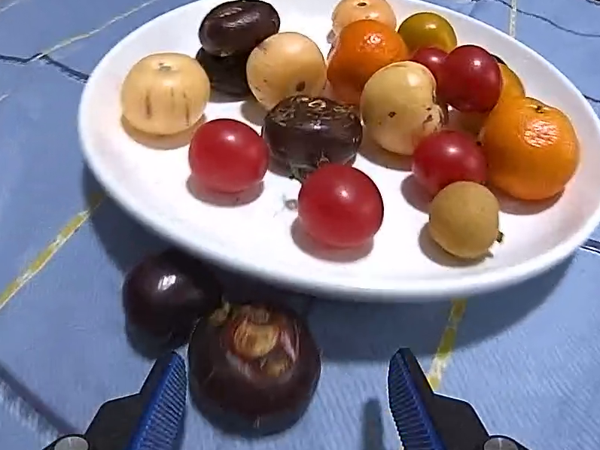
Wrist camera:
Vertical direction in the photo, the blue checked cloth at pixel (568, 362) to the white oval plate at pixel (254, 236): up.
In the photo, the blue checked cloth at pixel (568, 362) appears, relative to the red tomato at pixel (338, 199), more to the right.
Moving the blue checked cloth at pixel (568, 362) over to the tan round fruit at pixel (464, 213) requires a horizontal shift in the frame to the left.
